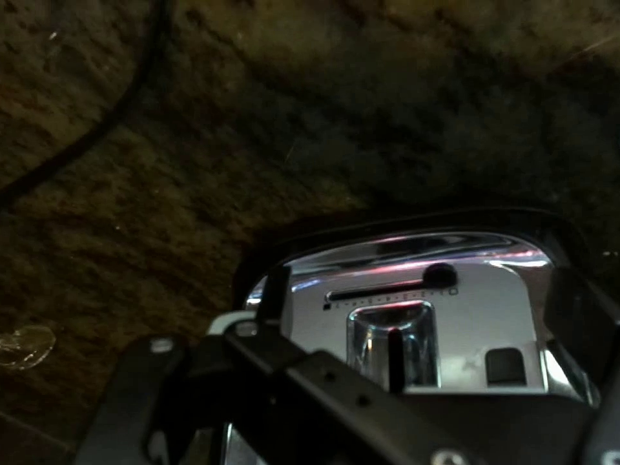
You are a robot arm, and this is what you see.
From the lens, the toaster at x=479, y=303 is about 17.7 cm away.
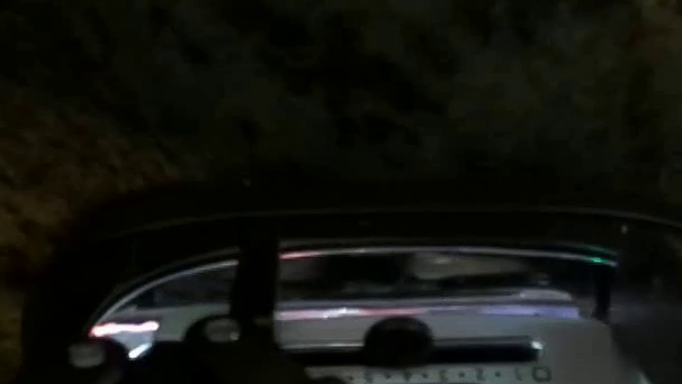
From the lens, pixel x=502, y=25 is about 18.2 cm away.
